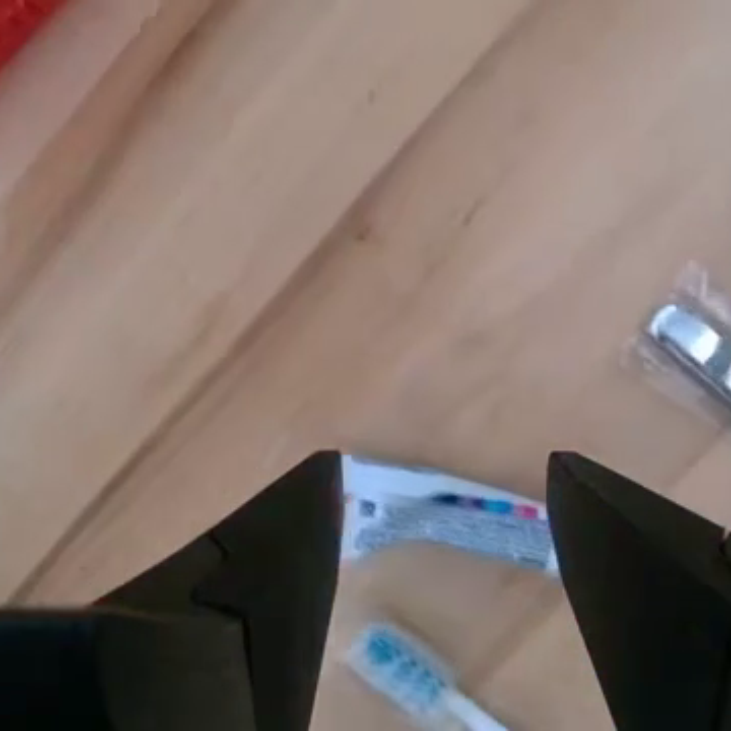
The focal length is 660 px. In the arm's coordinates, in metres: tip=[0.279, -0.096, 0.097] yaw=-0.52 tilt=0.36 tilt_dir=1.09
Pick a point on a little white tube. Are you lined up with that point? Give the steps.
Little white tube: at (443, 522)
Going straight down, the gripper lands at: (426, 431)
Gap right in the picture ≈ 0.005 m
Gap up in the picture ≈ -0.026 m
Picture right, in the arm's axes = (cos(yaw), sin(yaw)) = (cos(-0.52), sin(-0.52)) = (0.868, -0.497)
Picture up, in the arm's axes = (-sin(yaw), cos(yaw)) = (0.497, 0.868)
Move = gap right × picture right + gap up × picture up = 0.005 × (0.868, -0.497) + (-0.026) × (0.497, 0.868) = (-0.009, -0.025) m
New position = tip + move = (0.279, -0.096) + (-0.009, -0.025) = (0.270, -0.121) m
Length of the move = √((-0.009)² + (-0.025)²) = 0.027 m
Lined up (within 0.02 m)? 0.027 ≥ 0.02, so no
